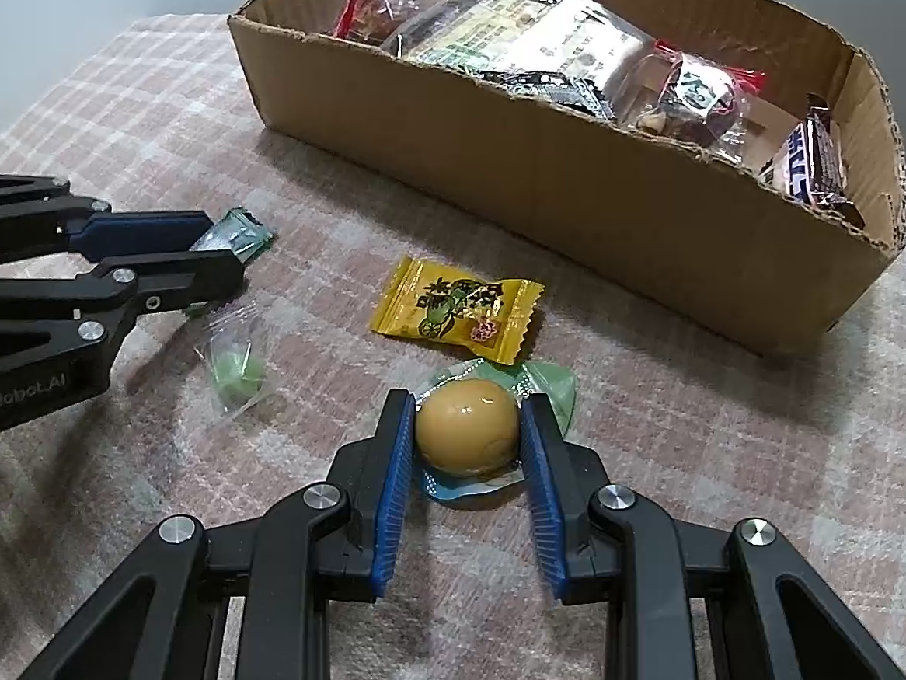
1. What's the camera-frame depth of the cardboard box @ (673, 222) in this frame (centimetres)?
about 11.7 centimetres
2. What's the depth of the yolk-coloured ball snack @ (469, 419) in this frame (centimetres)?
about 11.2 centimetres
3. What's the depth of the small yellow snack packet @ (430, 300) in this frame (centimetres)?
about 14.7 centimetres
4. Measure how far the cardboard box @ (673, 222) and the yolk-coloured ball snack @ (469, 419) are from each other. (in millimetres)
about 73 millimetres
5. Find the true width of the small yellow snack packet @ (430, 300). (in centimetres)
about 2.2 centimetres
